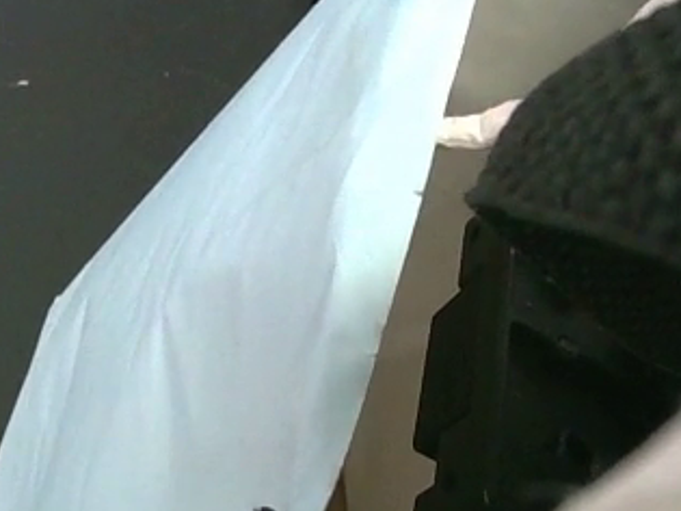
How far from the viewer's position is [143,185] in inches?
18.79

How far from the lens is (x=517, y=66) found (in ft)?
0.510

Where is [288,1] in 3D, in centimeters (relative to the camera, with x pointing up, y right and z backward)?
(15.7, -3.3, -52.6)

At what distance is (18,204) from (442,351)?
0.424 meters

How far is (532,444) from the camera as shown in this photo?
0.359 ft

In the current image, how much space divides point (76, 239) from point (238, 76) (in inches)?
5.29

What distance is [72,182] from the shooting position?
1.622 ft

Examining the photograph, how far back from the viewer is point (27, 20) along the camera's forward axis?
59.5 centimetres

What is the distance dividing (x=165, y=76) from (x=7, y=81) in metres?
0.128

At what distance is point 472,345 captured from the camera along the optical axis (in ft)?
0.408

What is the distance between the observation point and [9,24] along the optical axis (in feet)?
1.969

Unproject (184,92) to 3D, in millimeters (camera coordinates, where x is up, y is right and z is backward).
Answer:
(98, -94, -509)

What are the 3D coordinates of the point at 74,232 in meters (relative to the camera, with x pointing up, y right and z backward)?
(0.013, -0.152, -0.473)

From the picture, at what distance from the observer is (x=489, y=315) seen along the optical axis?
123mm

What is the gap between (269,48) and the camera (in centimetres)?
50.8
